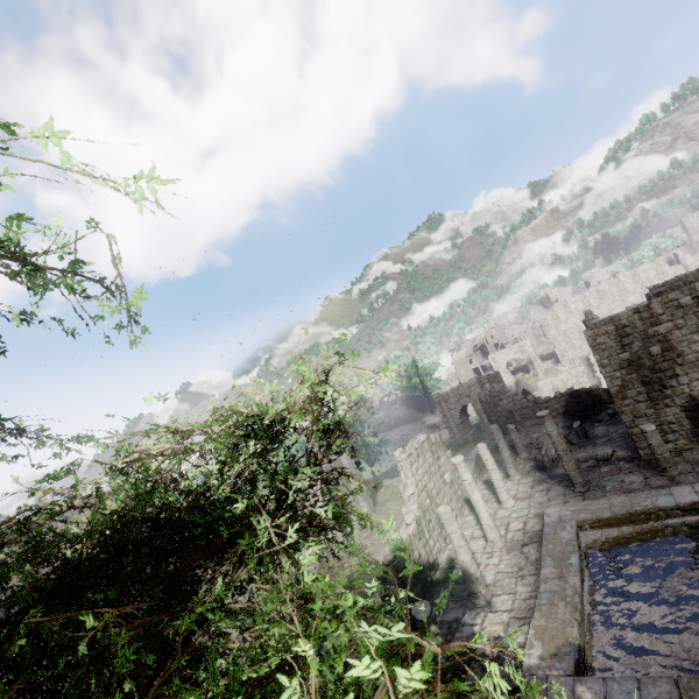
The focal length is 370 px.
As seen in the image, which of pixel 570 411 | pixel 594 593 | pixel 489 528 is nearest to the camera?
pixel 594 593

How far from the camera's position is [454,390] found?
4195 centimetres

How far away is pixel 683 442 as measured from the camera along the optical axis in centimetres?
1728

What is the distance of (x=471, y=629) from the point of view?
11.9 meters

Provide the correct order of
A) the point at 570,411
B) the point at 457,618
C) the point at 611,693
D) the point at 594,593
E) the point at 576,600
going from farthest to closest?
1. the point at 570,411
2. the point at 457,618
3. the point at 594,593
4. the point at 576,600
5. the point at 611,693

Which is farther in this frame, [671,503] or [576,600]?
[671,503]

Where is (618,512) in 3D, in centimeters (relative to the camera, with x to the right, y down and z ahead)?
(1017, 616, 1383)

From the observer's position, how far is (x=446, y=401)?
42.7 m

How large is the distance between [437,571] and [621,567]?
687 cm

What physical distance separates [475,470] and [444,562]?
29.2 ft

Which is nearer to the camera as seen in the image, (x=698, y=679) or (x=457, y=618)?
(x=698, y=679)

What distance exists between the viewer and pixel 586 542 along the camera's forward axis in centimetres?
1398

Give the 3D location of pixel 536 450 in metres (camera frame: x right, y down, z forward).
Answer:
(12.08, 6.52, 23.68)

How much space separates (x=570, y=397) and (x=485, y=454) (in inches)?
519

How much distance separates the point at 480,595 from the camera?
1280 cm

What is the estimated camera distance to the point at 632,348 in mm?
17789

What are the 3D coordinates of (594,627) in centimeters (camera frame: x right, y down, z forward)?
(694, 785, 1031)

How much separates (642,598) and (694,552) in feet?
7.96

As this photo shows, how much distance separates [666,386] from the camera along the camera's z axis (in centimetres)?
1726

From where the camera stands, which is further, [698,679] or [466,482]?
[466,482]

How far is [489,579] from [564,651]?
4.78 m

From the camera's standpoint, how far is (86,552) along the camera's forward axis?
482 cm

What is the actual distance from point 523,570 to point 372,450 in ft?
82.4
